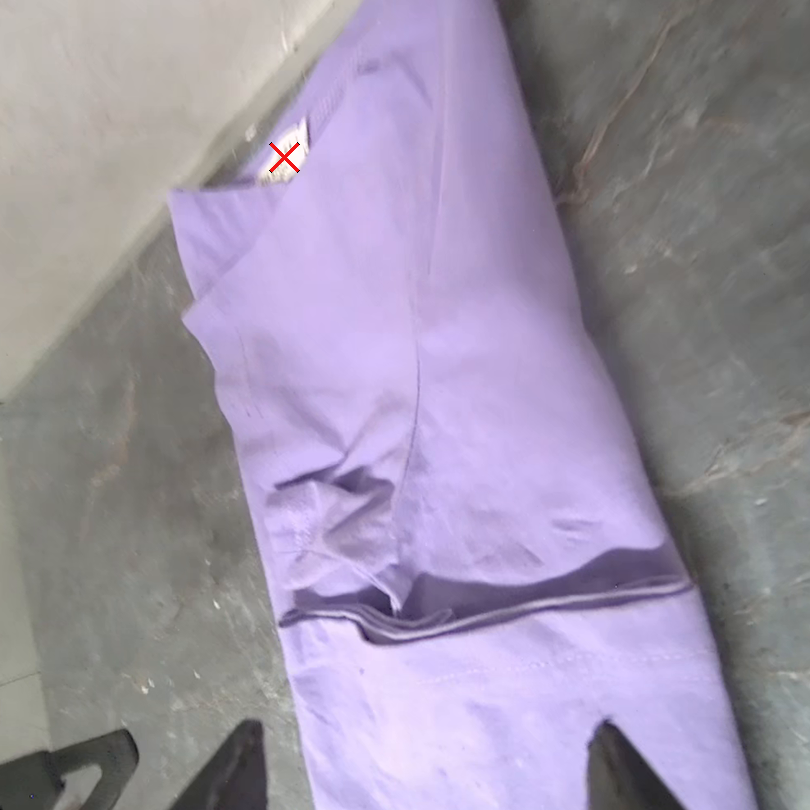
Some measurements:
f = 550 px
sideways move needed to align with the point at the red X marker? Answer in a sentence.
The horizontal offset in the image from the tool tip to the point at the red X marker is 63mm left.

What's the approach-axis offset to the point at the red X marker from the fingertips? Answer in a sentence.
The forward offset of the point at the red X marker from the gripper's fingertips along the gripper's axis is 224mm.

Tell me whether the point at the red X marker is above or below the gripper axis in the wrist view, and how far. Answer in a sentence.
The up/down offset of the point at the red X marker from the tool axis, in the tool frame, is 79mm up.

